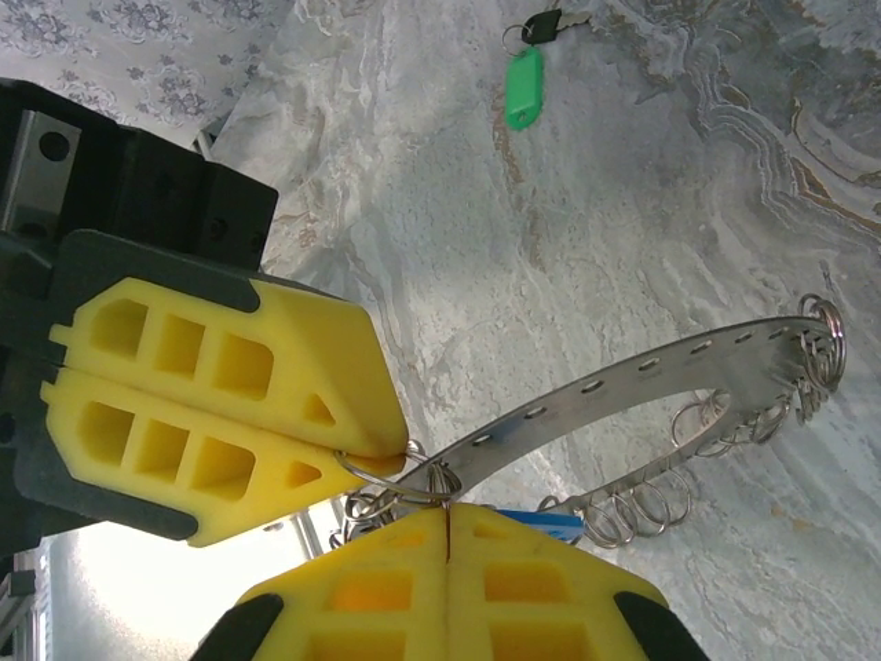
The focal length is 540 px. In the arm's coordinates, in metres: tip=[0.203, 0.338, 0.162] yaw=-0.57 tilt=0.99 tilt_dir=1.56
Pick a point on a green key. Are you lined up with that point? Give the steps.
Green key: at (525, 69)
Where the gripper would land, going straight down: (693, 523)
Error right in the image ≈ -0.045 m
Error up in the image ≈ 0.236 m
Image right, in the arm's axes = (cos(yaw), sin(yaw)) = (cos(-0.57), sin(-0.57)) = (0.842, -0.540)
Image up, in the arm's axes = (-sin(yaw), cos(yaw)) = (0.540, 0.842)
Move = error right × image right + error up × image up = -0.045 × (0.842, -0.540) + 0.236 × (0.540, 0.842) = (0.090, 0.223) m
New position = tip + move = (0.203, 0.338) + (0.090, 0.223) = (0.293, 0.561) m
Length of the move = √(0.090² + 0.223²) = 0.240 m
Lined up (within 0.02 m)? 0.240 ≥ 0.02, so no
